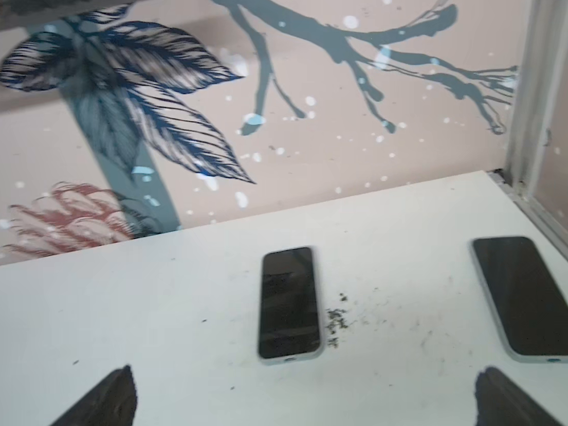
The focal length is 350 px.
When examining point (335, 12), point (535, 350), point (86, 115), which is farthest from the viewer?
point (86, 115)

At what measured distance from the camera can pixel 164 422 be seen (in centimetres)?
36.8

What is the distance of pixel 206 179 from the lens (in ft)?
1.869

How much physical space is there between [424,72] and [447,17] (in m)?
0.070

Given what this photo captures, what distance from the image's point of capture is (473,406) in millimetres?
313

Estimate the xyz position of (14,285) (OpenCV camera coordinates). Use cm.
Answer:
(-41.9, 10.3, 58.0)

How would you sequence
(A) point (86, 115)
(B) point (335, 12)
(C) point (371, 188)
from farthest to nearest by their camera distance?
(C) point (371, 188) → (A) point (86, 115) → (B) point (335, 12)

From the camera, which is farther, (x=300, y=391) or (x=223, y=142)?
(x=223, y=142)

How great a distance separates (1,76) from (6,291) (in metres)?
0.303

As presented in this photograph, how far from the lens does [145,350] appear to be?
0.437 m

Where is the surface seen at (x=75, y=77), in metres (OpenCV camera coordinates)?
(-0.282, -0.174, 0.478)

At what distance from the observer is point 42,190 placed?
57.2 centimetres

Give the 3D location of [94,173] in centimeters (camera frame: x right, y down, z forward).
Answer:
(-29.4, -6.0, 55.9)

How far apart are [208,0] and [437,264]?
0.424 m

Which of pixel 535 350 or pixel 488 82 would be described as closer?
pixel 535 350

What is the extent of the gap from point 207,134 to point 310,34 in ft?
0.671

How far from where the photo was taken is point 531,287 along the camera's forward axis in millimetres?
367

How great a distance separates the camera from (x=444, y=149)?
0.541 meters

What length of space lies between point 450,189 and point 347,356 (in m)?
0.301

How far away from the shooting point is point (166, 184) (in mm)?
573

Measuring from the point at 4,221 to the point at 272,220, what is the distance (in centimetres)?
43.9

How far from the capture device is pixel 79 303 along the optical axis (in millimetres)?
518

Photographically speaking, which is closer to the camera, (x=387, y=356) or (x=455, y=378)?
(x=455, y=378)
